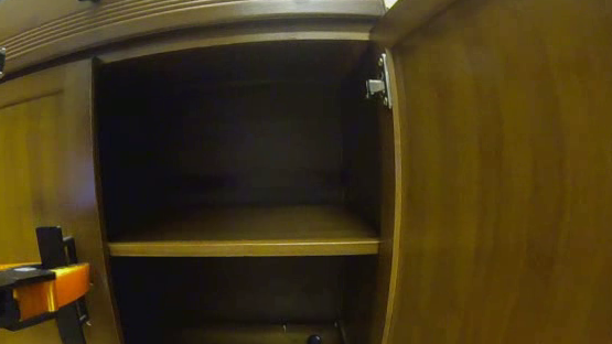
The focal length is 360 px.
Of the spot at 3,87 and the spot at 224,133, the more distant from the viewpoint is the spot at 224,133.
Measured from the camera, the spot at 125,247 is 29.7 cm away.
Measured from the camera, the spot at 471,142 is 17.3 cm away.
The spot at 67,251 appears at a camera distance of 26.6 cm.
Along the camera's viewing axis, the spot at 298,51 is 35.3 cm out.
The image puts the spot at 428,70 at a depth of 21.3 cm.
